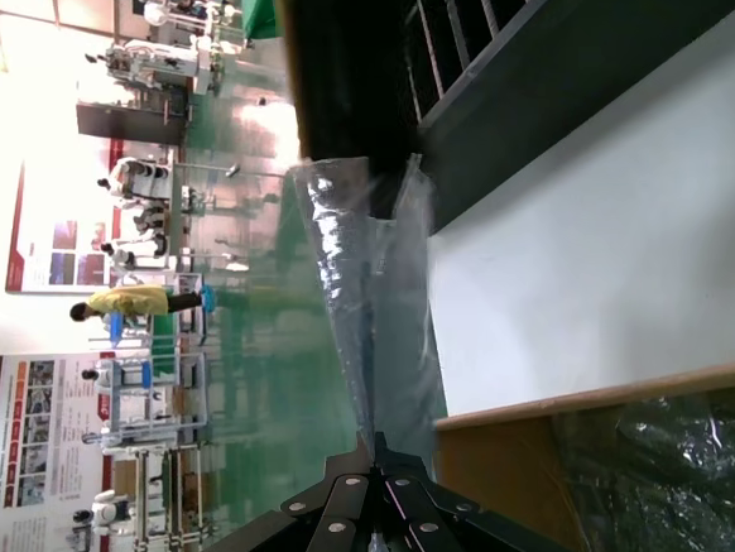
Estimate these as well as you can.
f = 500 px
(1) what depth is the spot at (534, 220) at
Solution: 0.526 m
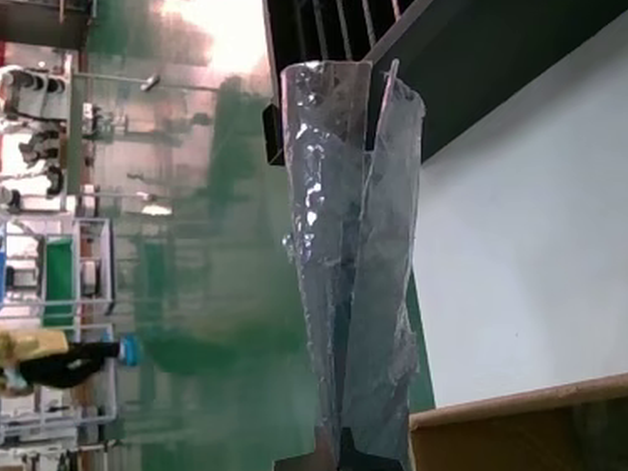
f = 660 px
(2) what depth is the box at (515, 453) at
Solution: 0.441 m
